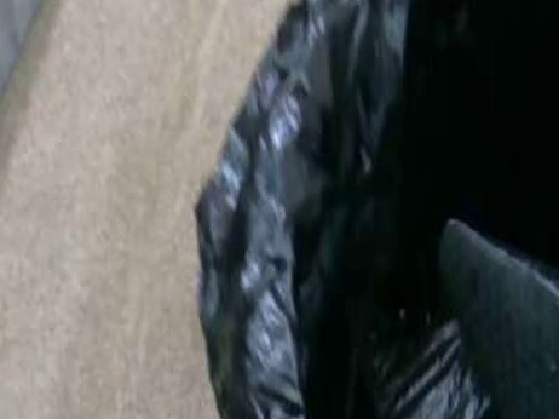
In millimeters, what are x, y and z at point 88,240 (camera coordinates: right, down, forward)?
(-151, 18, 449)

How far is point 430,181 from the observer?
0.828 feet

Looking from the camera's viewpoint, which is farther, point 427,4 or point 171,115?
point 171,115

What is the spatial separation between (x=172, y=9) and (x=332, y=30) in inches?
16.00

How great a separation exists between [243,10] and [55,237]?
229mm

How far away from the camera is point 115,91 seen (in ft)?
1.661

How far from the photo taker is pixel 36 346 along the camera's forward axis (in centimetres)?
41.3

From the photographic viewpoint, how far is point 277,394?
0.417ft

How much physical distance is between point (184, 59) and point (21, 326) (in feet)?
0.729

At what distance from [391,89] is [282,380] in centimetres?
8.4

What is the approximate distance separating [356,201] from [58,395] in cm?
29.9

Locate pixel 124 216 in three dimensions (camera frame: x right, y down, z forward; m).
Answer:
(-0.124, 0.003, 0.456)

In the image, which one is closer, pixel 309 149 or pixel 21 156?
pixel 309 149

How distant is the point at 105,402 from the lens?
39.8 cm

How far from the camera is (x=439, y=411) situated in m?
0.354

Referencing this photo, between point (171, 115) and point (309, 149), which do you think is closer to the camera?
point (309, 149)

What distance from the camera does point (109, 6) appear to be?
54.6cm

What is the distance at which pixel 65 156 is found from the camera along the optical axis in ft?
1.576

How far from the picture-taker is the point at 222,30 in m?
0.531

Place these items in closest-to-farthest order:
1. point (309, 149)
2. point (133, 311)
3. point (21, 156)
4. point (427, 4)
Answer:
point (309, 149), point (427, 4), point (133, 311), point (21, 156)

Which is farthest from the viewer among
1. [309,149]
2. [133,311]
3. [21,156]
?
[21,156]

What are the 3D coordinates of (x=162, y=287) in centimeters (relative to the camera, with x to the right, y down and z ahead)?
(-8.8, 4.3, 43.3)

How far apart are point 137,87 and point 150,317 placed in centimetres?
16.6
